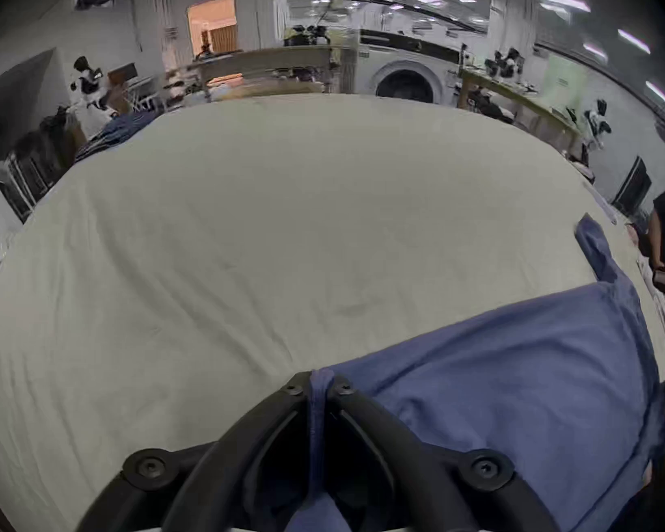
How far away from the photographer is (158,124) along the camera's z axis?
0.453 meters

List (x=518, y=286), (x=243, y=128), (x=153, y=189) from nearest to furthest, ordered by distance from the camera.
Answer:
(x=518, y=286) → (x=153, y=189) → (x=243, y=128)

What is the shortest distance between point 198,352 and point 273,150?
0.935ft

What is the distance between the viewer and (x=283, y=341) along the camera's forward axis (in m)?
0.138

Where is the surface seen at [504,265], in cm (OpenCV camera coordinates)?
(17.4, -0.2, 19.3)

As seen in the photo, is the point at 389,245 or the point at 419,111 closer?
the point at 389,245

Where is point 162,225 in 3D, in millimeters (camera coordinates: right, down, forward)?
(-177, -44, 196)

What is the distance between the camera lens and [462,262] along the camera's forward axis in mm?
190

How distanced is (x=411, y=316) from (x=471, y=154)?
0.386 m

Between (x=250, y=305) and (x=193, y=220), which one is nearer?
(x=250, y=305)

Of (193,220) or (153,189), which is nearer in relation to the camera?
(193,220)

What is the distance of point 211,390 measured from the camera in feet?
0.373

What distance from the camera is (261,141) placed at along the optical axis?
32.3 cm

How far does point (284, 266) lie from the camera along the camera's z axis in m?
0.174

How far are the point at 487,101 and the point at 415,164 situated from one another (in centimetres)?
434.7

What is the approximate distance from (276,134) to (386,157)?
0.187 meters

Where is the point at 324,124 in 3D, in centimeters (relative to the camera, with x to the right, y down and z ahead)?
(-1.0, -26.3, 38.0)

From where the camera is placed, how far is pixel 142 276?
0.515 ft

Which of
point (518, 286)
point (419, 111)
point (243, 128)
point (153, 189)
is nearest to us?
point (518, 286)

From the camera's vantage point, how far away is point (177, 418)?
99mm

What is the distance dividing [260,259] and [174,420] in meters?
0.133

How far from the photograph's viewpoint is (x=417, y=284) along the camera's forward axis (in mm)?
172

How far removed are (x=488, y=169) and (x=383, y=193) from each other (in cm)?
25.7
